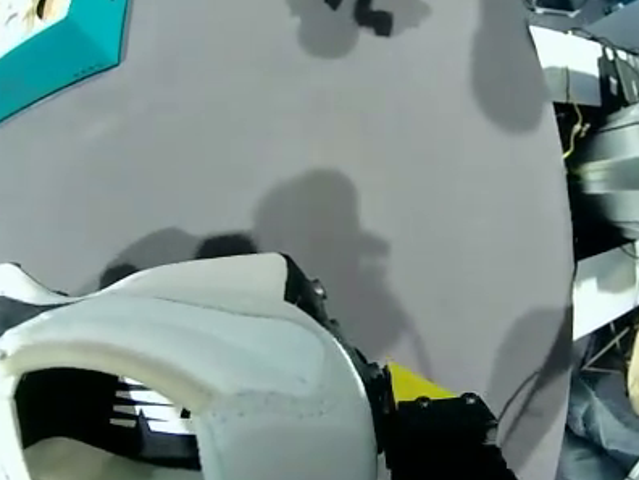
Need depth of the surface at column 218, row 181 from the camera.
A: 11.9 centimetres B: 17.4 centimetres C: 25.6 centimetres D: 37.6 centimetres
D
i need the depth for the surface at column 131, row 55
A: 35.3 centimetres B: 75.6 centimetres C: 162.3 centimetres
A
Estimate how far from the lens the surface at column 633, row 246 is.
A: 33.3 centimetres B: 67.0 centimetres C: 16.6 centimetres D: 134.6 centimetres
B
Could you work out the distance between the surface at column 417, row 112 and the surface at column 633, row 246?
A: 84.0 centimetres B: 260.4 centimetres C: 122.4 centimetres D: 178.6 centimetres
A
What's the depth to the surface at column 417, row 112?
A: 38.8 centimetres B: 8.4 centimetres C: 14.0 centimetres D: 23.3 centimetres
A
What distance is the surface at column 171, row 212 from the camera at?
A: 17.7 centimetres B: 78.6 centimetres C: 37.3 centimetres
C
